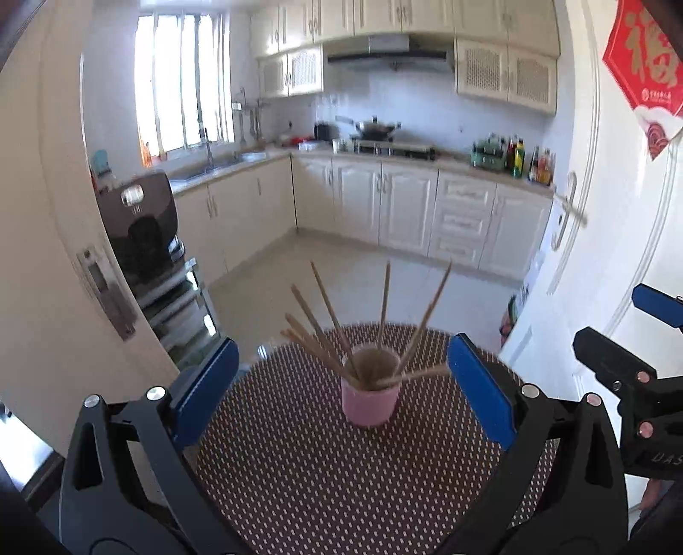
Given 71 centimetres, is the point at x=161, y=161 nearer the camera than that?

nope

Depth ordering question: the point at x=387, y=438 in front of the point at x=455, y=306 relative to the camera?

yep

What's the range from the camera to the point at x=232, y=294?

The depth is 164 centimetres.

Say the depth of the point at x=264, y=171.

Looks like 182 centimetres.

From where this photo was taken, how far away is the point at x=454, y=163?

I'd say 164 centimetres.

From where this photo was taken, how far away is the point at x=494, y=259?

The depth is 163 centimetres.

